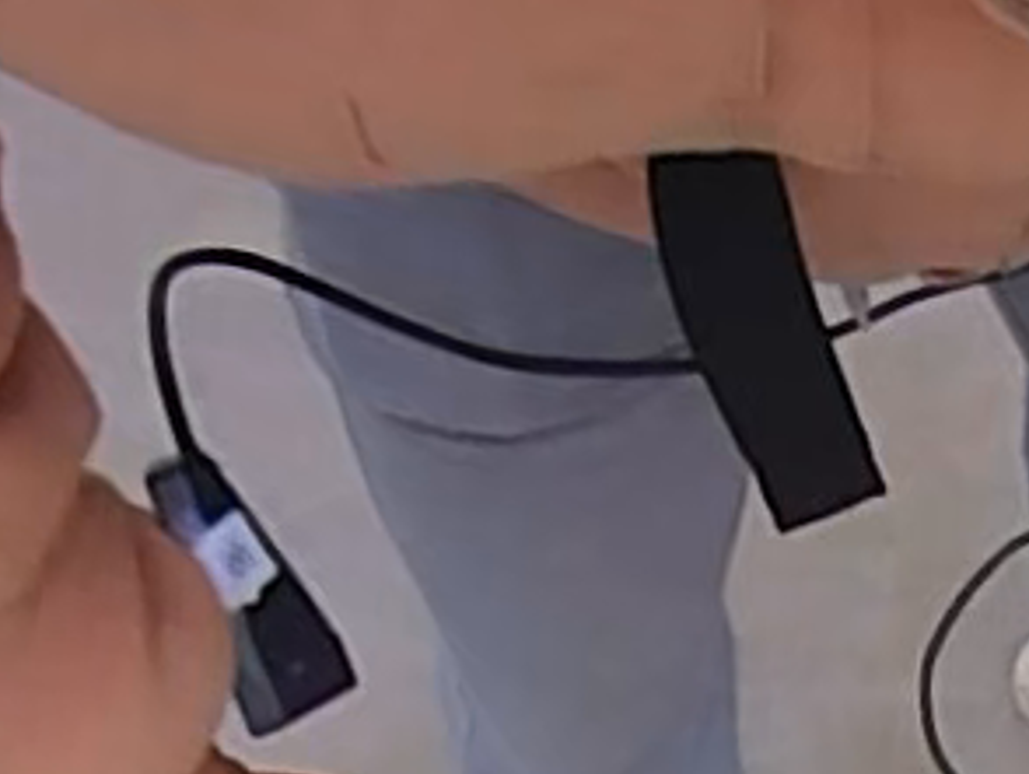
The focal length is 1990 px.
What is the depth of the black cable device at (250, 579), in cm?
47.5
